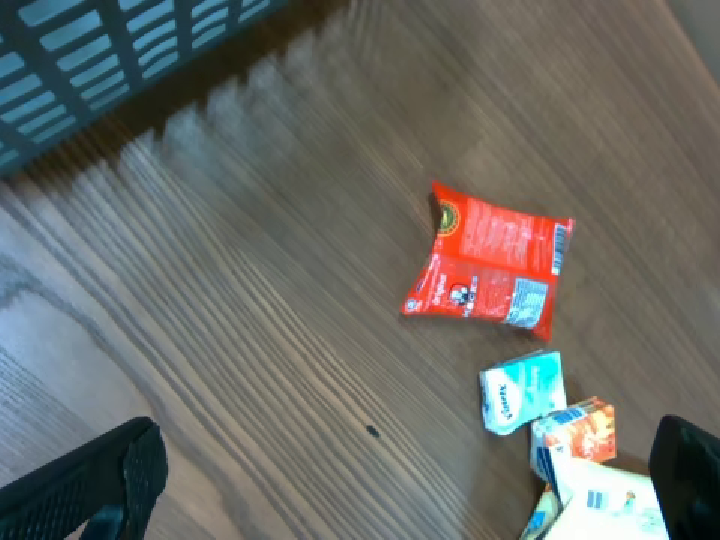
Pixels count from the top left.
How much left-right adjustment before the fingers are lined up with the packet located at (492, 269) in cm? Count right as positive.
+6.7
Given the gripper's current pointing direction, how far ahead of the fingertips is the packet located at (492, 269) in cm?
27.8
